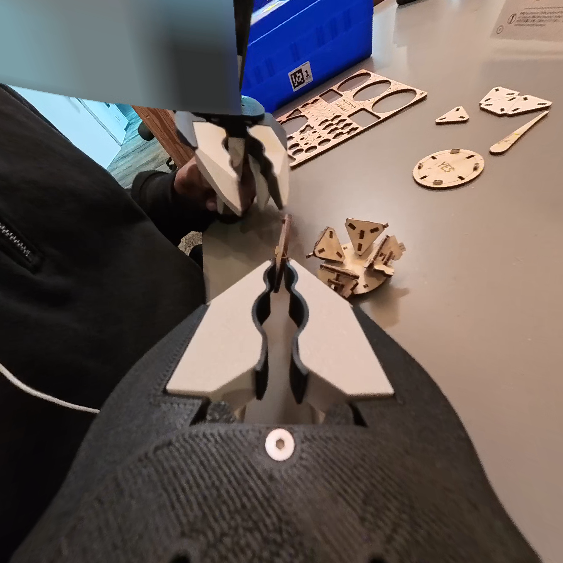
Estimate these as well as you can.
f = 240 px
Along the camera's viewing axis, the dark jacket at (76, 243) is 7 inches out.
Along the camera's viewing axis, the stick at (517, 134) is 8 inches out.
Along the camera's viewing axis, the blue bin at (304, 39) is 15 inches out.
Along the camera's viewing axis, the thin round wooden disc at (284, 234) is 6 inches out.
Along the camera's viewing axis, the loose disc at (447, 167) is 8 inches out.
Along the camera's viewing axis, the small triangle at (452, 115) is 10 inches out.
